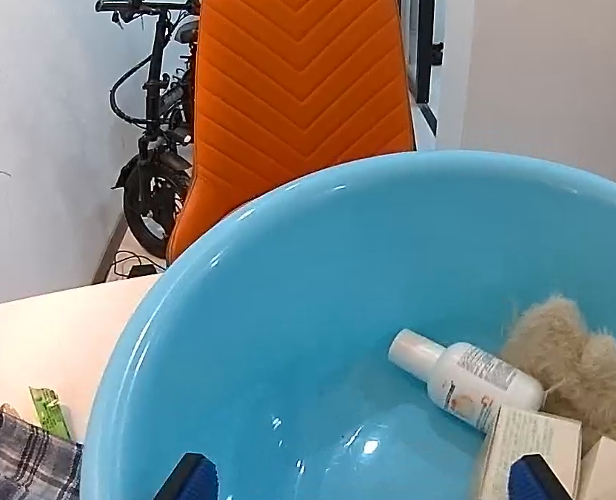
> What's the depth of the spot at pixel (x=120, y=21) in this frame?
Around 117.6 centimeters.
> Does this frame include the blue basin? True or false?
True.
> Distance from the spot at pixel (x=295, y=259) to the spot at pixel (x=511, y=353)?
Around 12.9 centimeters.
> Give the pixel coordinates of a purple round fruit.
Not in the image.
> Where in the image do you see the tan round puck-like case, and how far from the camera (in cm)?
Not found.
